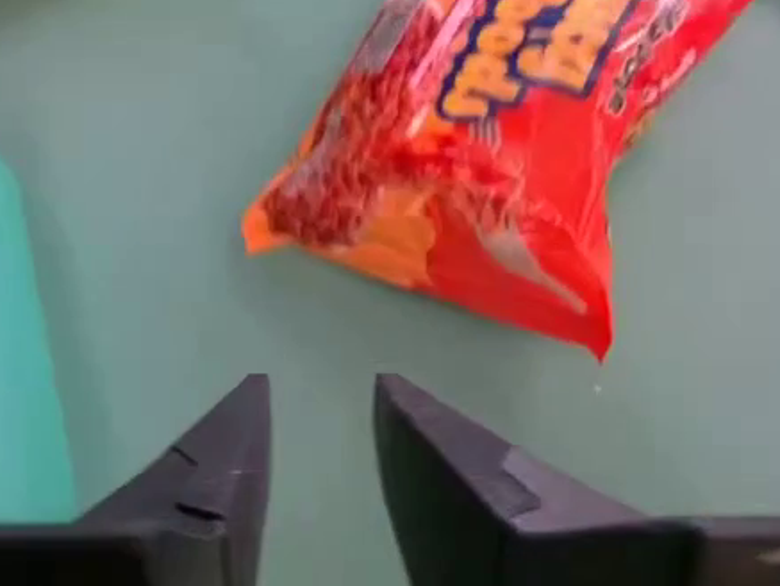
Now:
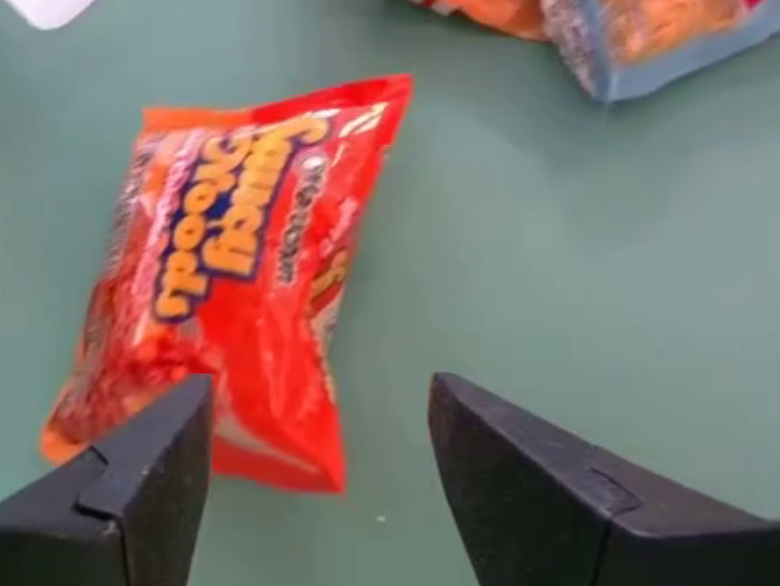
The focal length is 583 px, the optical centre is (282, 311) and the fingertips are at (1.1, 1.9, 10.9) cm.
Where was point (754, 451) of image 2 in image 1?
out of view
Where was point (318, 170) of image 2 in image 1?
[677, 7]
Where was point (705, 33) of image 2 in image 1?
out of view
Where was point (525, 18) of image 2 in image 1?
out of view
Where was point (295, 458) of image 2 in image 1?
[570, 291]
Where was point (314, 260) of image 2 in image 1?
[635, 102]
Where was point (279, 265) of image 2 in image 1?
[613, 91]
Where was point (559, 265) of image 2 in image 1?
out of view
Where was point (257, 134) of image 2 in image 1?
out of view
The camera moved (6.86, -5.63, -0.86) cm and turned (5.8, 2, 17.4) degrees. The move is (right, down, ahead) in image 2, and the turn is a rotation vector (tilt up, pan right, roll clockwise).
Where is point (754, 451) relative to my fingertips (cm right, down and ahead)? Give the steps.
Same point in image 1: out of view, so can't triangulate
Depth by eye ≈ 17.1 cm
Right of the camera ≈ 14.1 cm
Down from the camera ≈ 4.2 cm
Offset = (right, down, depth) - fingertips = (14.1, 4.2, 17.1) - (1.1, 1.9, 10.9) = (13.0, 2.3, 6.2) cm
Would the fingertips close on that exact spot? no
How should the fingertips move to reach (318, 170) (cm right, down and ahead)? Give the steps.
Same point in image 1: (677, 7)
Lens distortion: small
Without the rotation = (677, 7) rotated by (-5.8, -2, -17.4) degrees = (537, -9)
Shift in x = 537 - 318 = 219 px
Pixels from centre = 537 - 282 = 255 px
Depth = (focal length × move right - pixels from centre × move ahead) / shift = (583 × 6.86 - 255 × (-0.86)) / 219 = (3999.38 - (-219.3)) / 219 = 4218.68 / 219 = 19.3 cm
Right of the camera = (x - centre x) × depth / focal length = (318 - 282) × 19.3 / 583 = 1.2 cm
Down from the camera = (y - centre y) × depth / focal length = (170 - 311) × 19.3 / 583 = -4.7 cm
Offset = (right, down, depth) - fingertips = (1.2, -4.7, 19.3) - (1.1, 1.9, 10.9) = (0.1, -6.6, 8.4) cm
Would the fingertips close on that exact spot? no
